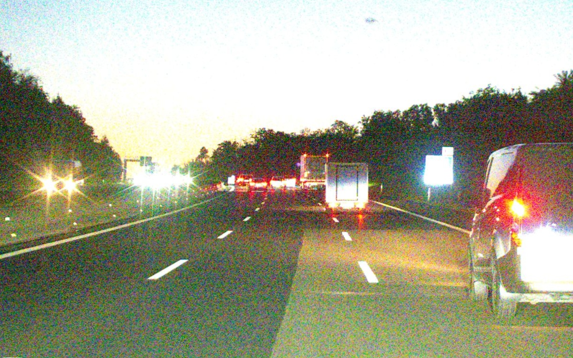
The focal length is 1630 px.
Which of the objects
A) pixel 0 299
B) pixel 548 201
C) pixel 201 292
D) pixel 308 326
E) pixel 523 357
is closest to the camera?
pixel 523 357

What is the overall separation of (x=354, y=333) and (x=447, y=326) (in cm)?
129

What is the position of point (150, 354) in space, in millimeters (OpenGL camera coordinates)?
(-1212, -1555, -14572)

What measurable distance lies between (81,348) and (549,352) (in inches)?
170

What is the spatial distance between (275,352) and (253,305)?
5429 mm

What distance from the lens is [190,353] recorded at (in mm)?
14706

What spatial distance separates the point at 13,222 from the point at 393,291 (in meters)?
17.8

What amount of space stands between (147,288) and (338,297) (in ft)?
10.2

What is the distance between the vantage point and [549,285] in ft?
52.9

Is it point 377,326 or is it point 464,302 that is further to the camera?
point 464,302

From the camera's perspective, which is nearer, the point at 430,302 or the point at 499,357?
the point at 499,357

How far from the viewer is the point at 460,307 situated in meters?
20.4

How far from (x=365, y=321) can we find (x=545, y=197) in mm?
2992

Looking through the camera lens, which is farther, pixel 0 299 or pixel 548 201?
pixel 0 299

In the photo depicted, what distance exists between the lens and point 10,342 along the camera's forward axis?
15825mm

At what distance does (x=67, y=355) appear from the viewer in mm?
14423

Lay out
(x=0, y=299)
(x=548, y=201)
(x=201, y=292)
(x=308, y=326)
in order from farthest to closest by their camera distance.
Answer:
(x=201, y=292) → (x=0, y=299) → (x=308, y=326) → (x=548, y=201)

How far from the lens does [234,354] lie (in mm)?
14535

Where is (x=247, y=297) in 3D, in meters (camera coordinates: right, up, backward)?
(-0.52, -1.57, -21.74)

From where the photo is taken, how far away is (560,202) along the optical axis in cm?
1614

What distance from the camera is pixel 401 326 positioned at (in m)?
17.5

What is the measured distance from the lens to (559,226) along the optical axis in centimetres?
1613

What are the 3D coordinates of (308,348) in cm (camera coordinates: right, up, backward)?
(20, -156, -1515)
